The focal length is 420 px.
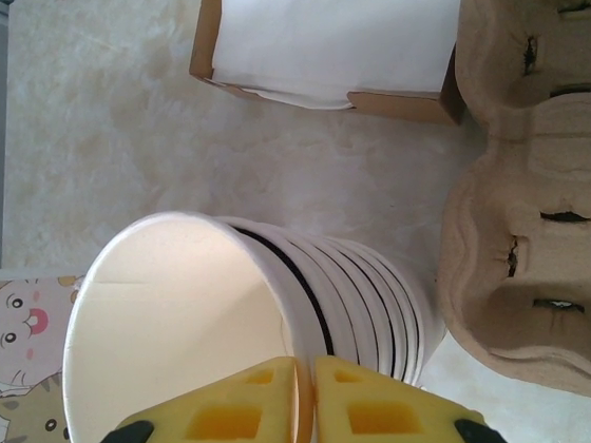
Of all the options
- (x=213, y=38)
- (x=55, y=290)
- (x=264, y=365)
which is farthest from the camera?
(x=213, y=38)

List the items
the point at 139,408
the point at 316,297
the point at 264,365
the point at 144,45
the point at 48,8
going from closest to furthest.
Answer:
the point at 264,365 < the point at 316,297 < the point at 139,408 < the point at 144,45 < the point at 48,8

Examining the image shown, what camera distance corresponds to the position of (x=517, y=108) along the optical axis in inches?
7.87

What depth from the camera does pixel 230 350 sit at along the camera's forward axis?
17.4cm

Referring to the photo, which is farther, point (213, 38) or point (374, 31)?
point (213, 38)

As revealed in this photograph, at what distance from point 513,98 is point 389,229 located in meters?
0.119

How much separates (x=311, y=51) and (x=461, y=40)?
11.5cm

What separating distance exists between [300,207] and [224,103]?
0.433 ft

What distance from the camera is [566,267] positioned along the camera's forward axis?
0.204m

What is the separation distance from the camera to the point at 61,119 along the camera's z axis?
1.791 ft

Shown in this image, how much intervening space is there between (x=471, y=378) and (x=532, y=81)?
180mm

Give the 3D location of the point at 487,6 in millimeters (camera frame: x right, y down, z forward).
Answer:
(94, -105, 199)

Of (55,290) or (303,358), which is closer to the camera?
(303,358)

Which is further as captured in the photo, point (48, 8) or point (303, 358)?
point (48, 8)

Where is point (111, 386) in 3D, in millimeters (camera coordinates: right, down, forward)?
(-61, 55, 139)

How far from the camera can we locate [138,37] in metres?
0.467

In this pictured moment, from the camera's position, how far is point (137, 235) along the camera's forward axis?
0.411ft

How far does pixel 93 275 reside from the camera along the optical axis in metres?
0.130

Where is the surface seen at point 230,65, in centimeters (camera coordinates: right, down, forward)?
(-5.2, -12.4, 33.0)

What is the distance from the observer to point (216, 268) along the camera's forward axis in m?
0.157

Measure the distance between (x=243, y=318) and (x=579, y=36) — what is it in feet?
0.716

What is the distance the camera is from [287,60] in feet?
0.987

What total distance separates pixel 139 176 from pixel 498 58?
368mm
